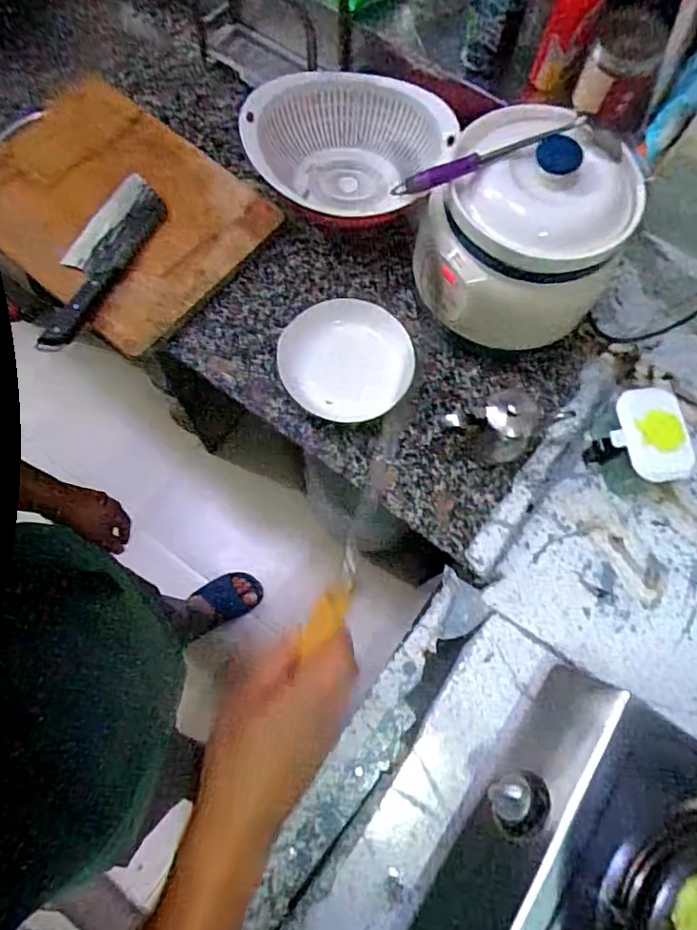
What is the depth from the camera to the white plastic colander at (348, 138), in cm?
81.6
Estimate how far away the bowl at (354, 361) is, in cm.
75.7
